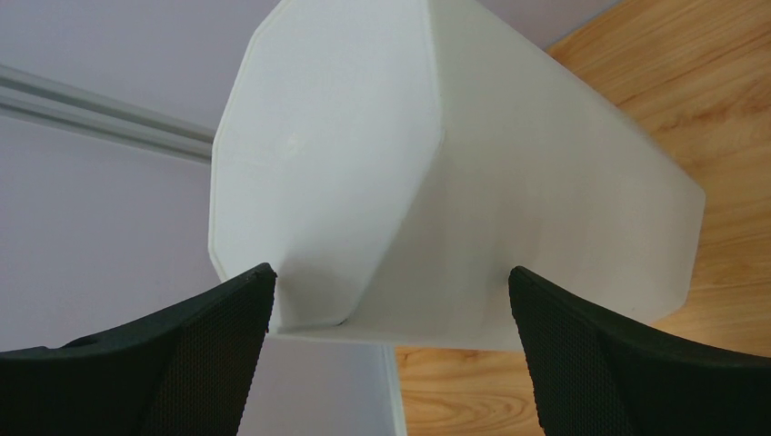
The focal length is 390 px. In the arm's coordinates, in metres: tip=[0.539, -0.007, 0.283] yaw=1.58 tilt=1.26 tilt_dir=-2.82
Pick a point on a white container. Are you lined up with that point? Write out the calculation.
White container: pixel (426, 163)
Spot straight below the gripper: (390, 270)
Error right in the picture ≈ 0.039 m
Error up in the picture ≈ 0.025 m
Picture right, in the arm's axes = (cos(yaw), sin(yaw)) = (cos(1.58), sin(1.58)) = (-0.009, 1.000)
Picture up, in the arm's axes = (-sin(yaw), cos(yaw)) = (-1.000, -0.009)
Move = error right · picture right + error up · picture up = 0.039 · (-0.009, 1.000) + 0.025 · (-1.000, -0.009) = (-0.025, 0.039) m
Target = tip + move = (0.539, -0.007) + (-0.025, 0.039) = (0.514, 0.032) m
Distance to move = √((-0.025)² + 0.039²) = 0.046 m
Lined up (within 0.02 m)? 0.046 ≥ 0.02, so no
